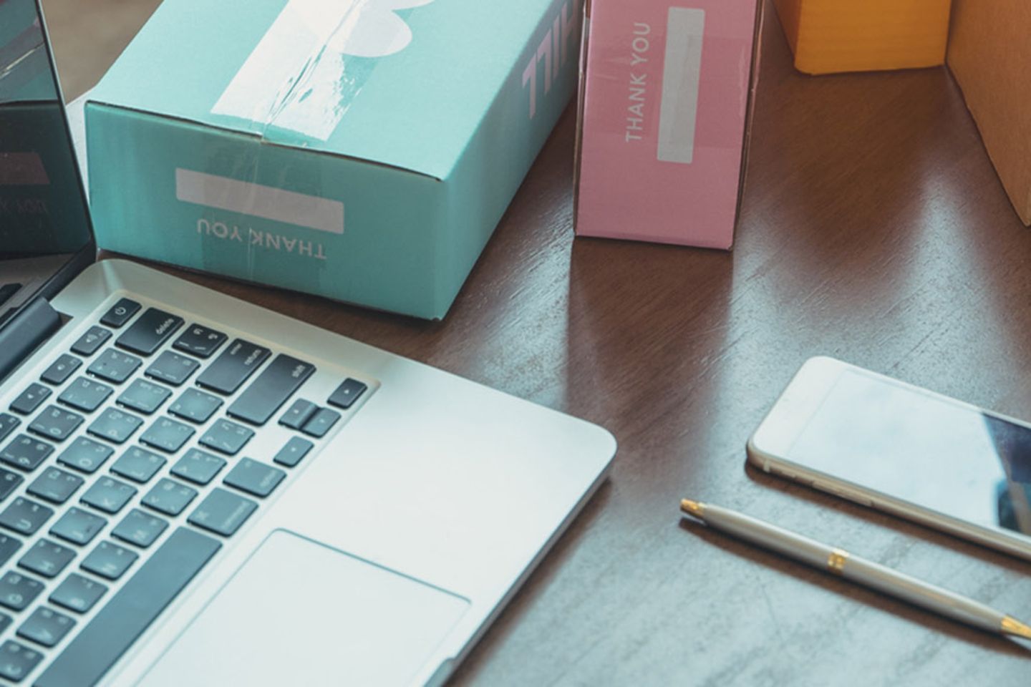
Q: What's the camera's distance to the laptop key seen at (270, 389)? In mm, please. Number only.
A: 777
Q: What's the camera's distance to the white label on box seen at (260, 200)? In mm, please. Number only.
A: 812
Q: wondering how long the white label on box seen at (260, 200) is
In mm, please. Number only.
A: 70
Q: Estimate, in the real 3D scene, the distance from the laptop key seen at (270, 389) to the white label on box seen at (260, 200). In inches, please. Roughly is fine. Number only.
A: 3
